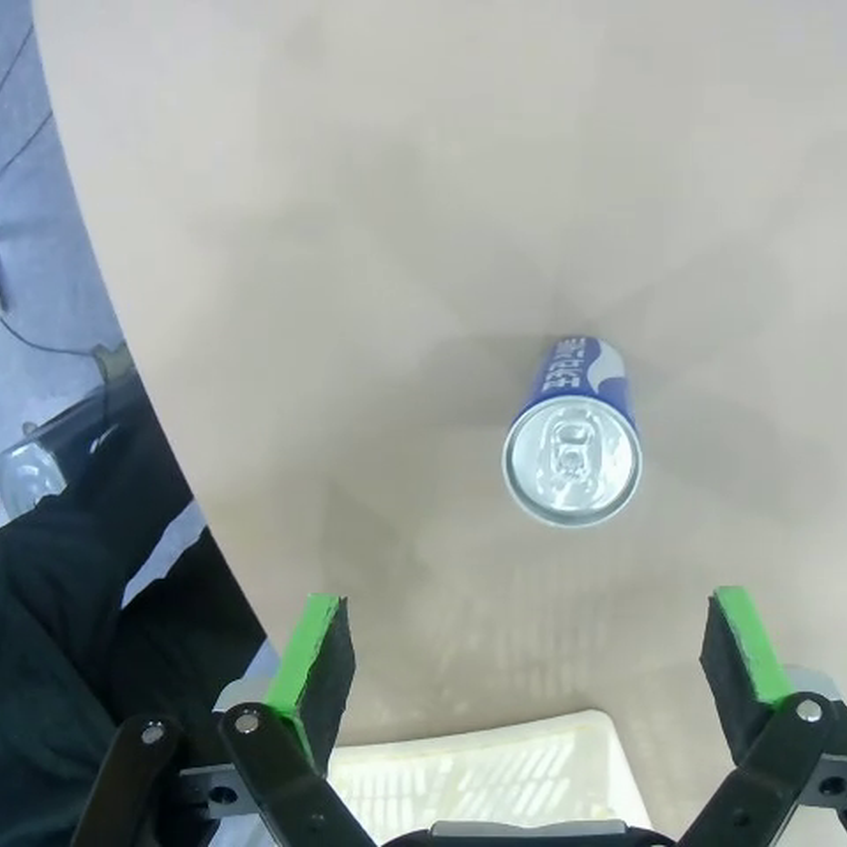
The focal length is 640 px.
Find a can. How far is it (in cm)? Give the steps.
Location: (570, 454)
Opposite edges: (525, 406), (642, 465)
Size in the image = sqrt((642 - 525)^2 + (465 - 406)^2) = 131 px
Actual size ≈ 4.9 cm
Distance from the camera = focal length * actual size / size in the image = 640 * 4.9 / 131 = 23.9 cm
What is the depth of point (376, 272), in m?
0.353
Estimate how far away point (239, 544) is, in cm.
43.0
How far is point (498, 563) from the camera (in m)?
0.400
